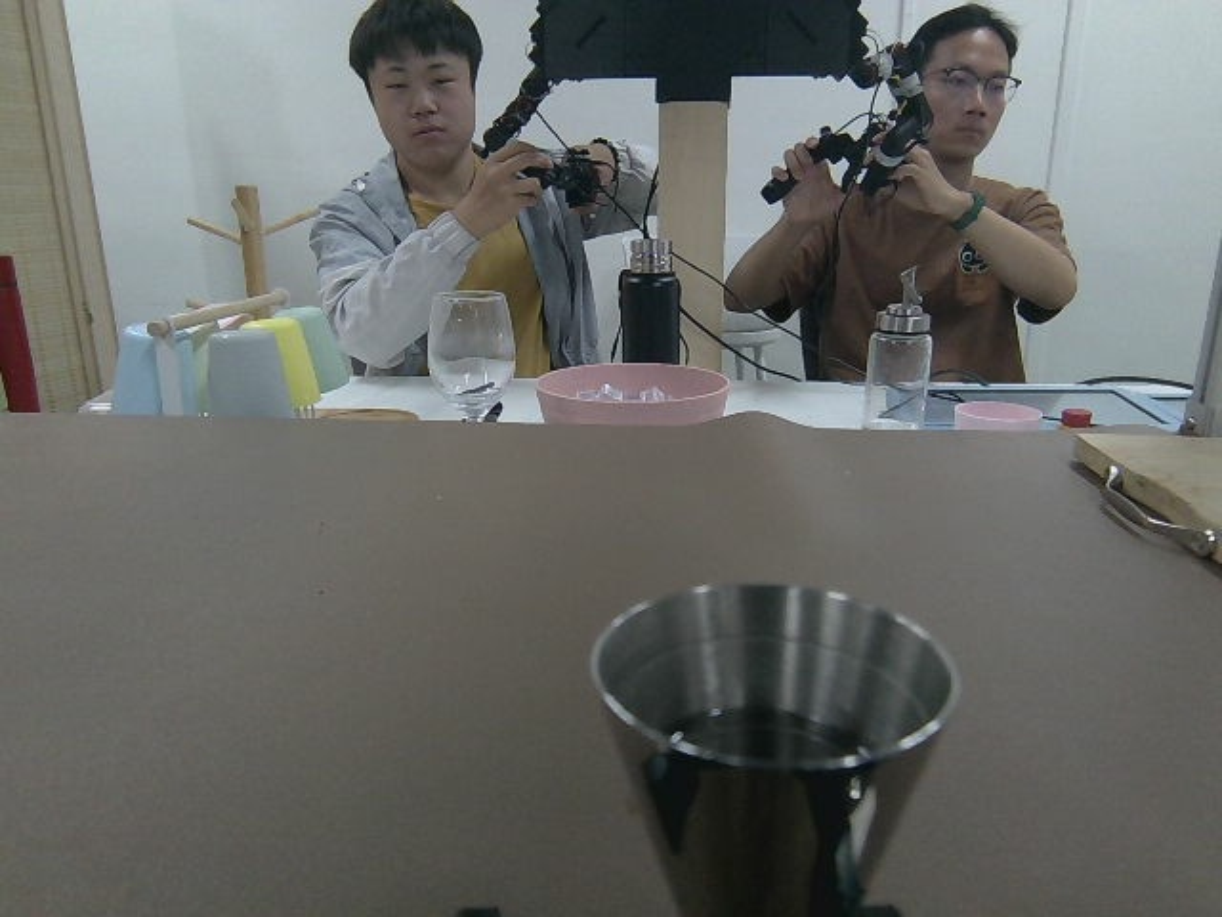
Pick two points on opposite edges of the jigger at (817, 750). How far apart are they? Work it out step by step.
Real size ≈ 3.8 cm
Endpoints: (619, 750), (928, 750)
Size in the image = 928 − 619 = 309 px
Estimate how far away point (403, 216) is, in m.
1.440
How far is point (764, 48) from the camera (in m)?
1.159
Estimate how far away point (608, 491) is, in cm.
54.5
